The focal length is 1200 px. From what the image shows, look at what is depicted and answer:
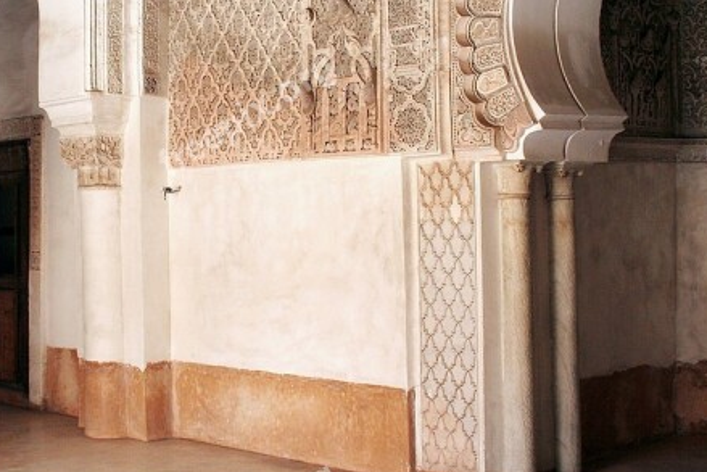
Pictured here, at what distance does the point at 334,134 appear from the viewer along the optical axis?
6.19m

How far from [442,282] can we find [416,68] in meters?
1.04

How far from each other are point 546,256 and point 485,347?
62cm

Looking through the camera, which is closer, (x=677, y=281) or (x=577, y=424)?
(x=577, y=424)

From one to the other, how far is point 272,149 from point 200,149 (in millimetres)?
633

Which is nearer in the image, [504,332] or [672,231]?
[504,332]

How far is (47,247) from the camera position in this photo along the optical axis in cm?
832

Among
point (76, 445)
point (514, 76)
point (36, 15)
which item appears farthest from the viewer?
point (36, 15)

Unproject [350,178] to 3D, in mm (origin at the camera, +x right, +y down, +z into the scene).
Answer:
(-17, -296, 6125)

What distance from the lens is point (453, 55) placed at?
5673 mm

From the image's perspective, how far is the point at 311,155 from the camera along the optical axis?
6319 millimetres

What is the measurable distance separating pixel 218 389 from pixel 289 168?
139 cm

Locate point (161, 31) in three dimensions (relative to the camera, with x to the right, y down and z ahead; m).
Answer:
(-1.15, -1.23, 7.15)

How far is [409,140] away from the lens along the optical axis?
5.83 metres

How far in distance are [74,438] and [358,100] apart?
2754mm

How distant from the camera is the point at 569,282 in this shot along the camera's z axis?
19.4 ft

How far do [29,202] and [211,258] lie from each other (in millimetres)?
2198

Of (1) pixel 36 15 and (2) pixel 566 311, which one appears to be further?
(1) pixel 36 15

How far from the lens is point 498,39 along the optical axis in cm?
552

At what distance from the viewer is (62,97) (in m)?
6.97

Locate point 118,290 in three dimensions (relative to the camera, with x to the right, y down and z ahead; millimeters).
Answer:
(-1394, 325, 7107)

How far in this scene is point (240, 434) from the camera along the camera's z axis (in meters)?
6.77

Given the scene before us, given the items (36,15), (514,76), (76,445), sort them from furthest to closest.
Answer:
(36,15)
(76,445)
(514,76)
